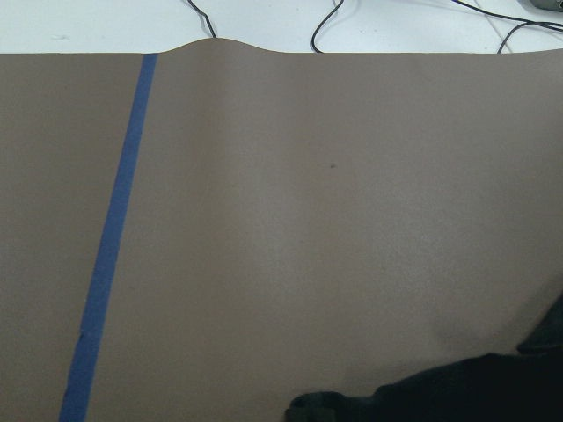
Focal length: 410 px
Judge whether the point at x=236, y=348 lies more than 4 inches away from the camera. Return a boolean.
true
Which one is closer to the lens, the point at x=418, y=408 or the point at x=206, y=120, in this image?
The point at x=418, y=408 is the nearer one.
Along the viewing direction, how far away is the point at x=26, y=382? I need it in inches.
6.5 inches, roughly.
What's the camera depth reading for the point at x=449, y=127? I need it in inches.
Close to 10.6 inches.
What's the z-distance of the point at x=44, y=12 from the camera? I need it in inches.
That's 20.7 inches.
